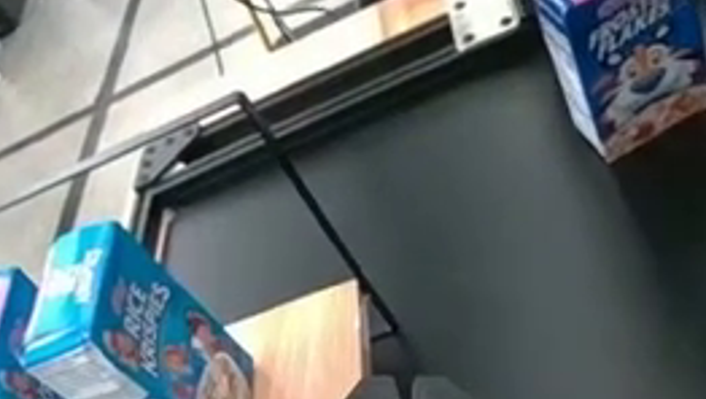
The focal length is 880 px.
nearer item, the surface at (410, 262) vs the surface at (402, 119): The surface at (410, 262)
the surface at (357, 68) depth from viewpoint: 72.2 centimetres
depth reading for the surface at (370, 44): 75.3 centimetres
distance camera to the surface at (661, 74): 50.1 centimetres
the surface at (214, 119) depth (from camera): 77.5 centimetres
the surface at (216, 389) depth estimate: 43.0 centimetres
